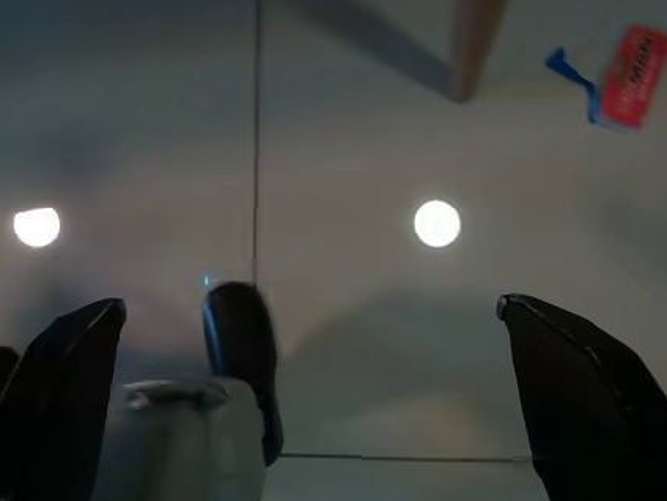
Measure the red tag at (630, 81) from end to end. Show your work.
Actual span ≈ 10.0 cm
Edge pixels: (615, 124), (650, 29)
Span in pixels = √((650 - 615)² + (124 - 29)²) = 101 px
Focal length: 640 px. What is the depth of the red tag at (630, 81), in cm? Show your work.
Depth = focal length × actual span / span in pixels = 640 × 10.0 / 101 = 63.4 cm
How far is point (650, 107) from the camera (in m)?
0.636
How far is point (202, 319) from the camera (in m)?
0.677
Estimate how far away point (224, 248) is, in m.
0.674
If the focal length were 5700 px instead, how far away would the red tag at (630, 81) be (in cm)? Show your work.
Depth = focal length × actual span / span in pixels = 5700 × 10.0 / 101 = 564.4 cm
